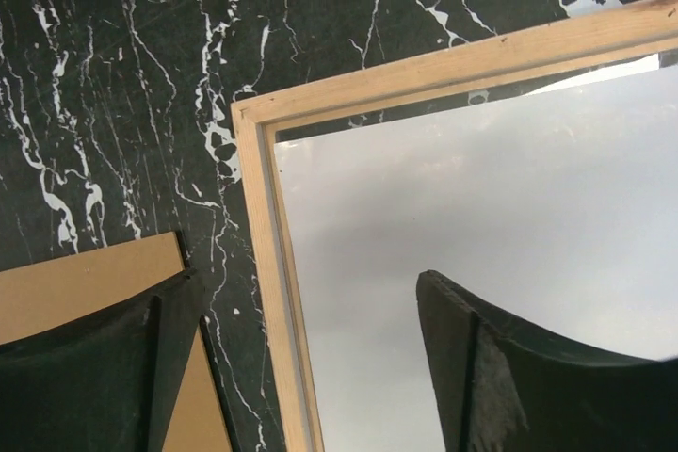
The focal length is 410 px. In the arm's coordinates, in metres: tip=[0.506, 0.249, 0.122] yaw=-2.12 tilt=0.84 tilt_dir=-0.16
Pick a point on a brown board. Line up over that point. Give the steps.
Brown board: pixel (5, 305)
Spot straight below the gripper: (380, 241)
Error right in the picture: about -0.354 m
Error up in the picture: about -0.075 m
Picture right, in the arm's axes = (cos(yaw), sin(yaw)) = (cos(-2.12), sin(-2.12)) = (-0.522, -0.853)
Picture up, in the arm's axes = (-sin(yaw), cos(yaw)) = (0.853, -0.522)
Move = error right * picture right + error up * picture up = -0.354 * (-0.522, -0.853) + (-0.075) * (0.853, -0.522) = (0.121, 0.341) m
New position = tip + move = (0.506, 0.249) + (0.121, 0.341) = (0.627, 0.590) m
Distance to move = sqrt(0.121^2 + 0.341^2) = 0.362 m
Lined up before the move (within 0.02 m)? 0.362 >= 0.02, so no
